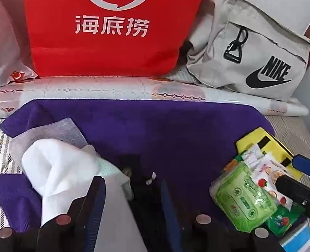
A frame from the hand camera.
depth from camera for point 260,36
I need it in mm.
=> approximately 284 mm
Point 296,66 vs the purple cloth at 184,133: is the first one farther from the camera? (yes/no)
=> yes
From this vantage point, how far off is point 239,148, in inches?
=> approximately 10.6 in
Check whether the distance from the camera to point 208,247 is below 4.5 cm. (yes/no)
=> no
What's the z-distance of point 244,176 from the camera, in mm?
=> approximately 198 mm
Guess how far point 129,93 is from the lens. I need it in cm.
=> approximately 23.9 cm
